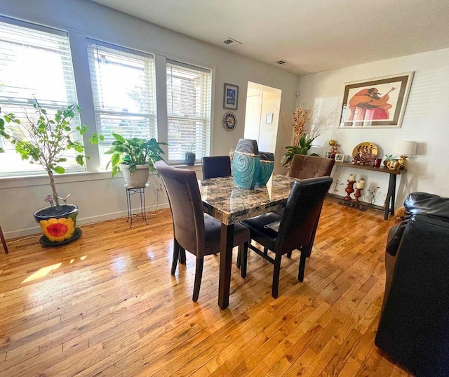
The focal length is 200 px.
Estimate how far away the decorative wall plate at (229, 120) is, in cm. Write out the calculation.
Edges: (229, 111), (229, 131)
True size ≈ 34.4 cm
Size in pixels = 131 - 111 = 20 px
Depth = focal length * true size / size in pixels = 200 * 34.4 / 20 = 344.0 cm
